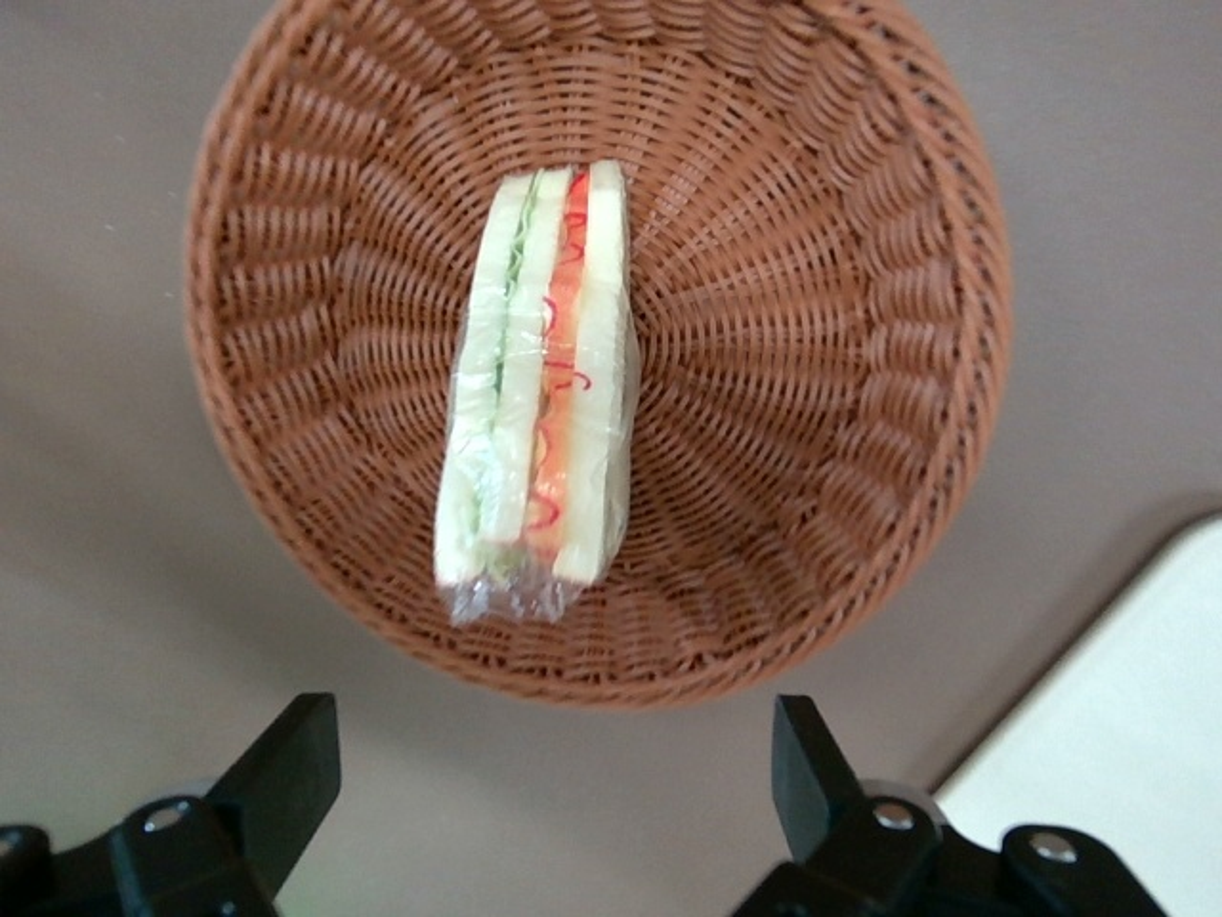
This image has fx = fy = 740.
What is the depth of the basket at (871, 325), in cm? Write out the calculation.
Actual span: about 29.1 cm
Edges: (191, 354), (1007, 354)
Span in the image = 1007 - 191 = 816 px
Distance from the camera = focal length * actual span / span in the image = 740 * 29.1 / 816 = 26.4 cm
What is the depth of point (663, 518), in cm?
32.2
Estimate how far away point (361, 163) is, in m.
0.288
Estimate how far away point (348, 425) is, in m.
0.325
